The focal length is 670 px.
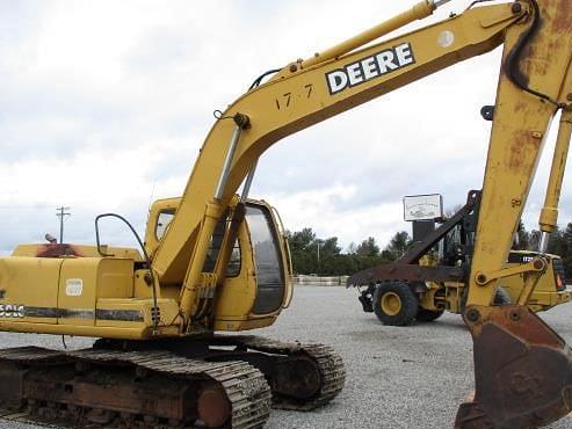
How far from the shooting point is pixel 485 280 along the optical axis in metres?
5.52

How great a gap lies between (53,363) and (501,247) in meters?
4.78

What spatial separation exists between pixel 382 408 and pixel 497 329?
2.61m

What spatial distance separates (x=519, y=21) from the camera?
18.8ft

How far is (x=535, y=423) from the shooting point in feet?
16.4

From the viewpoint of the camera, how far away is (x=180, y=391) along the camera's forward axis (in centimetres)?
631

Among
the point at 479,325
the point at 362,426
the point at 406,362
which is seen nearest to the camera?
the point at 479,325

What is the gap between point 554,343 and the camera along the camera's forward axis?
16.7 ft

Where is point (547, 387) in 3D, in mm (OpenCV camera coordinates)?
(1954, 1298, 4978)

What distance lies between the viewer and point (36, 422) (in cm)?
699

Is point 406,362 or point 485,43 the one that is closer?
point 485,43

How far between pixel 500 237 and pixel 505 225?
0.11 metres

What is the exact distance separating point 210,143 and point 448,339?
28.7 ft

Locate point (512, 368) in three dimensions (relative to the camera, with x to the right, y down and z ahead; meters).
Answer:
(1.74, 1.18, 5.10)

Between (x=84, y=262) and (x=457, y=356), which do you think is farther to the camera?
(x=457, y=356)

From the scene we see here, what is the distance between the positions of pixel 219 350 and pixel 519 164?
13.9 ft

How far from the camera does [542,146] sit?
559 cm

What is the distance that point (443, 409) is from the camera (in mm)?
7366

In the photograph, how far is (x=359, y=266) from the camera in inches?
2578

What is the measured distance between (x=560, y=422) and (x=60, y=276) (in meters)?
5.44

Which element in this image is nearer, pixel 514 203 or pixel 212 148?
pixel 514 203

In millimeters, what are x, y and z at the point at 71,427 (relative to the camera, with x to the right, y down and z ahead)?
(-2164, 2146, 6794)

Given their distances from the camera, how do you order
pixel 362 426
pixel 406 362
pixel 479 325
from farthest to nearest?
pixel 406 362 → pixel 362 426 → pixel 479 325
